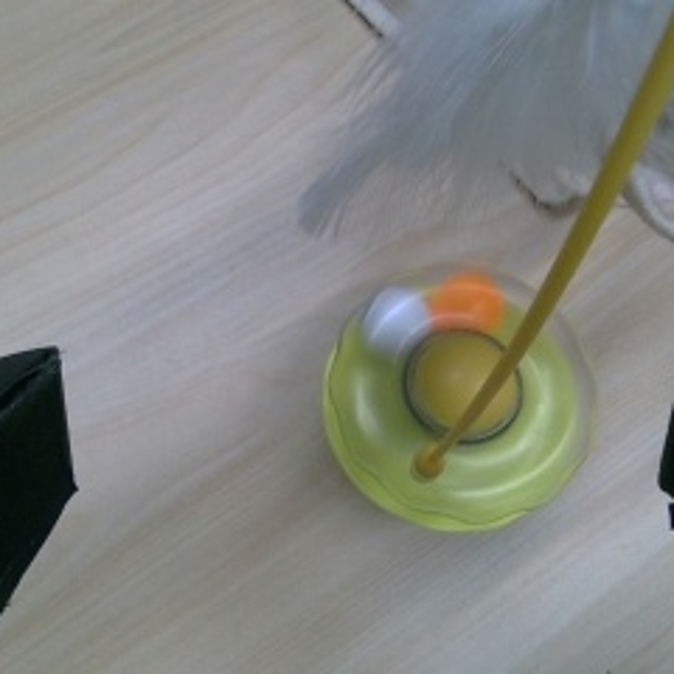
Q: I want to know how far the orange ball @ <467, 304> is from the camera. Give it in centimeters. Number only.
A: 20.4
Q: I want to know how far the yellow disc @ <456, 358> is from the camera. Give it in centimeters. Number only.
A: 19.6
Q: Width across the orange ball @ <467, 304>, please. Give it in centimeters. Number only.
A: 2.6
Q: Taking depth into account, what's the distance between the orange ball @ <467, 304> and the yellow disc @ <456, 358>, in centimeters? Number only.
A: 2.0
